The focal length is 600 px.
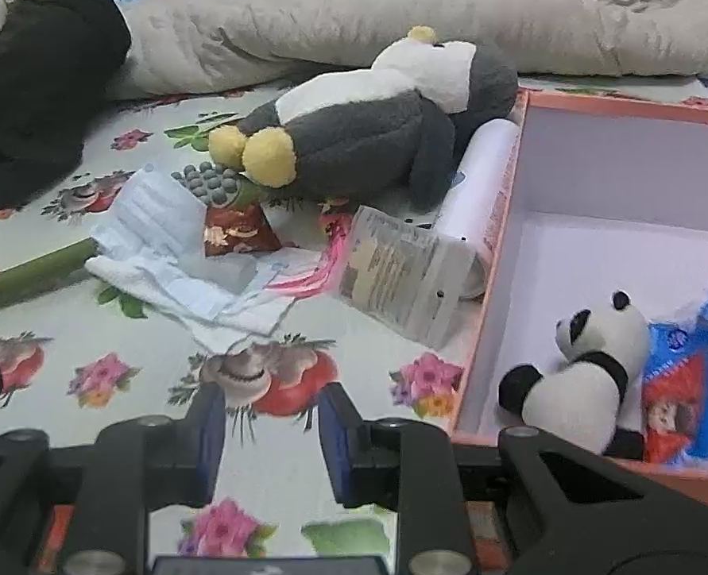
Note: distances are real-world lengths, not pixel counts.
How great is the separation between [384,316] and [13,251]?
431 millimetres

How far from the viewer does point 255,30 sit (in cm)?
75.3

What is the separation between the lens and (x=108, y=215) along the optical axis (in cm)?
53.1

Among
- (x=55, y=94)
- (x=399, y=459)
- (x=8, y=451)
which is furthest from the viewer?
(x=55, y=94)

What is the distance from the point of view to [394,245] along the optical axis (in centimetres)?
45.6

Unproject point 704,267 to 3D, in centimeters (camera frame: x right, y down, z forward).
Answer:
(30.6, -1.4, 44.8)

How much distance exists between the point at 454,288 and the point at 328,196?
0.154 metres

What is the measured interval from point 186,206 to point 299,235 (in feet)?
0.356

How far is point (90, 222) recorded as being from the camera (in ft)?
1.983

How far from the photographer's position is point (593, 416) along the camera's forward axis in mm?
309

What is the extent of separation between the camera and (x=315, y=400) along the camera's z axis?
0.408m

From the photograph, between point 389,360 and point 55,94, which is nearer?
point 389,360

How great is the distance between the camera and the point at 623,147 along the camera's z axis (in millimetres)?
461

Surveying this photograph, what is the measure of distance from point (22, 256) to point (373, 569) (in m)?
0.633

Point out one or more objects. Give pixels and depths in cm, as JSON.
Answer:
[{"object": "small panda", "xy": [581, 375], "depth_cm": 32.7}, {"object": "orange box", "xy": [664, 260], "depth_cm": 46.1}]

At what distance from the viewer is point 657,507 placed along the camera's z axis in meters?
0.072

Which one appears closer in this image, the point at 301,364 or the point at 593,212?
the point at 301,364

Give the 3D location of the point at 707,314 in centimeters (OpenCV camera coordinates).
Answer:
(23.7, 2.0, 34.2)
